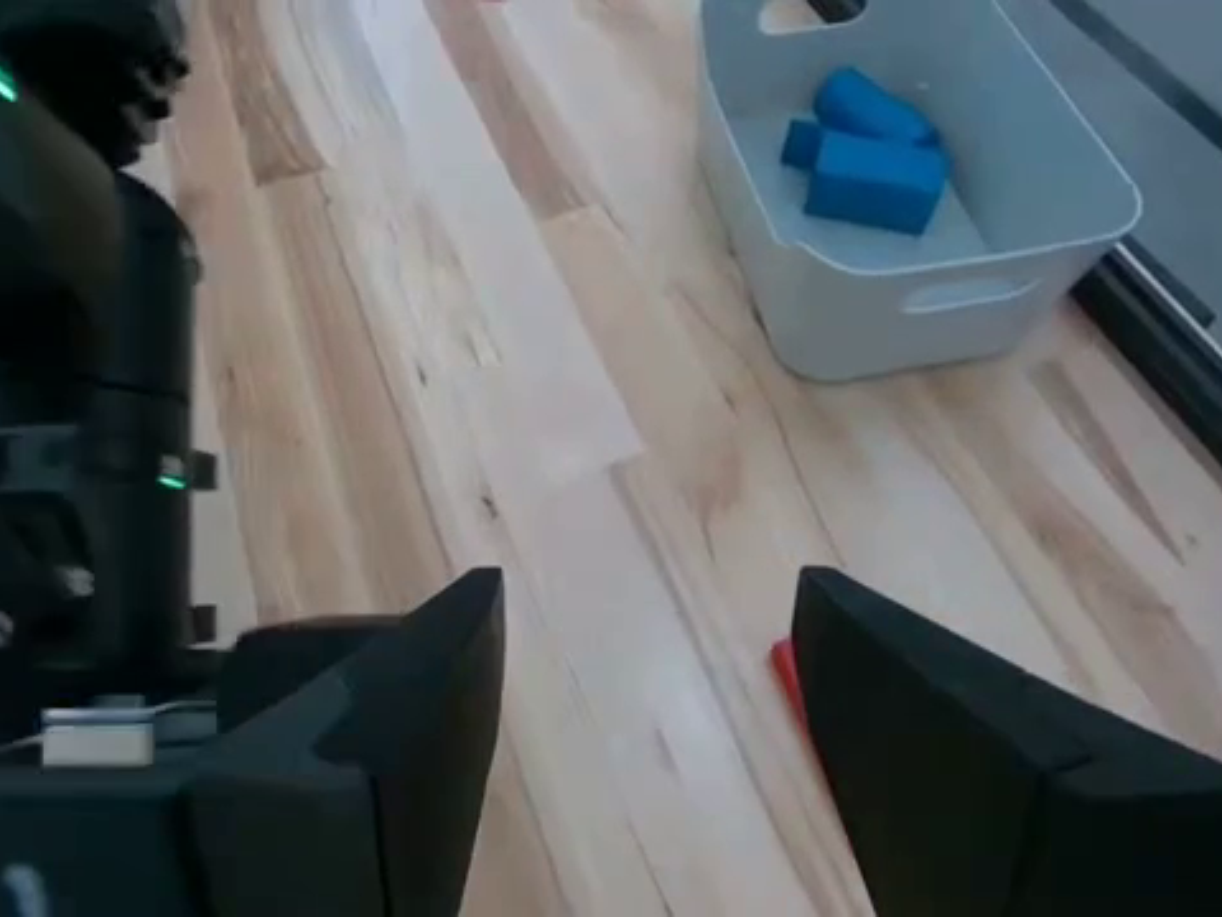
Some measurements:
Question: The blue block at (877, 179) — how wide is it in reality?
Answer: A gripper closing on the blue block at (877, 179) needs an opening of about 3.8 cm.

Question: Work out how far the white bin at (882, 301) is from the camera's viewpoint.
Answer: The depth of the white bin at (882, 301) is 32.1 cm.

